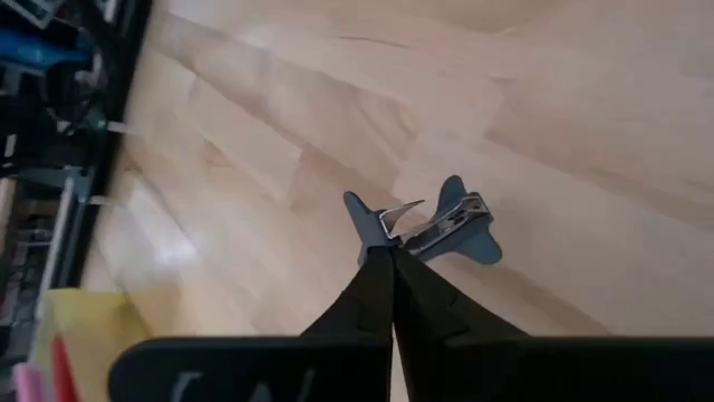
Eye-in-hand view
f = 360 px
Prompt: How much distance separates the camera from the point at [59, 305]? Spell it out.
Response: fifteen inches

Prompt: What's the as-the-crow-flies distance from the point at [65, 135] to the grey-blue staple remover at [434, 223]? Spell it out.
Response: twenty-one inches

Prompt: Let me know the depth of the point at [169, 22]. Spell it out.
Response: sixteen inches

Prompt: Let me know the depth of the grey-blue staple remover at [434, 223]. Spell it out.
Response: five inches

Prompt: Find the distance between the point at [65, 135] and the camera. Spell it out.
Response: eighteen inches

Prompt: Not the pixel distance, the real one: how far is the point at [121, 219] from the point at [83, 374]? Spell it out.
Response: eight inches

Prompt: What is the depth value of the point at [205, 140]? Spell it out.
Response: thirteen inches

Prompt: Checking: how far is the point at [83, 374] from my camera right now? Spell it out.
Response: twelve inches

